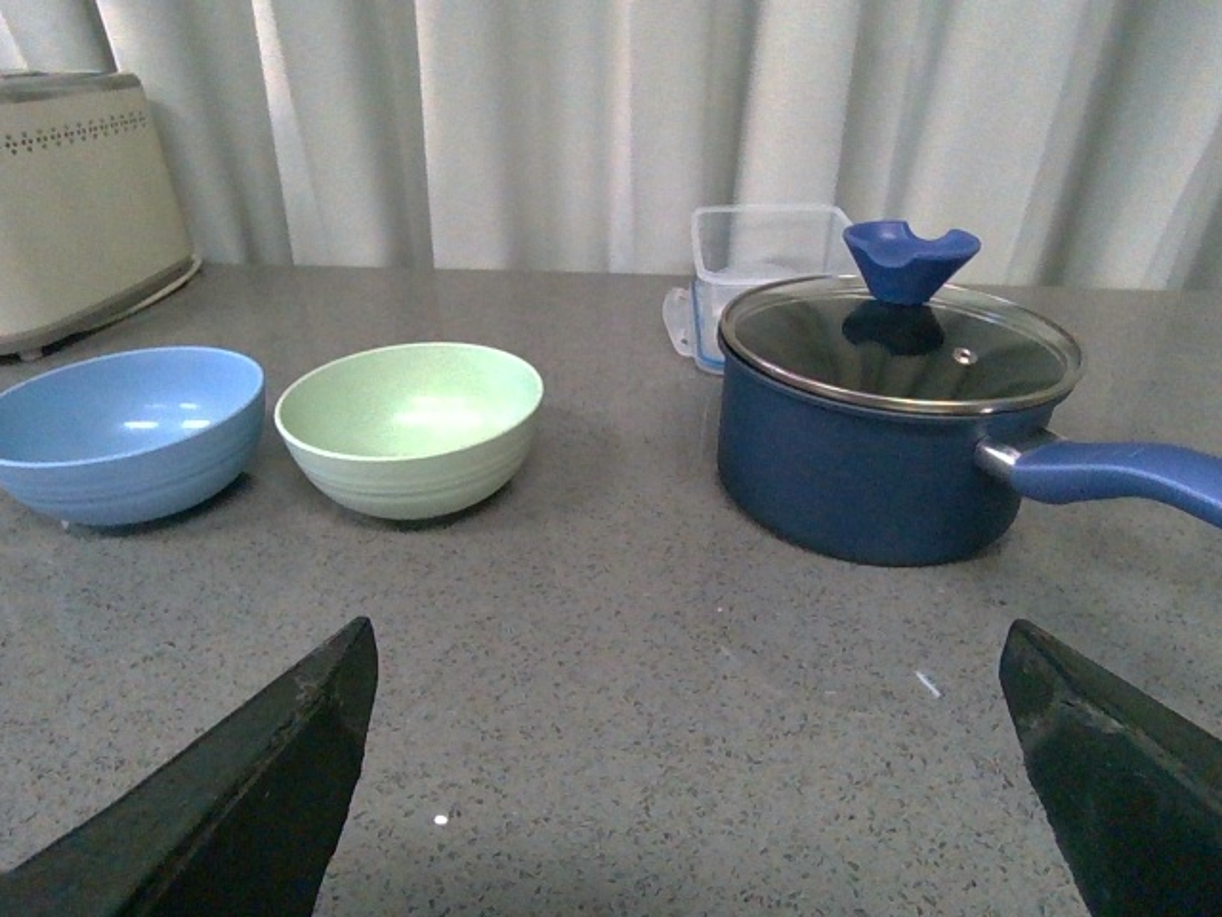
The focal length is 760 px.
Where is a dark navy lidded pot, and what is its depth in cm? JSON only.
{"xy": [890, 415], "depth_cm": 30.9}
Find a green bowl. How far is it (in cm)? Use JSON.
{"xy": [411, 428], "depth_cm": 44.8}
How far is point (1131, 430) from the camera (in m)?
0.482
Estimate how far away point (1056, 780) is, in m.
0.089
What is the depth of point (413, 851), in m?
0.237
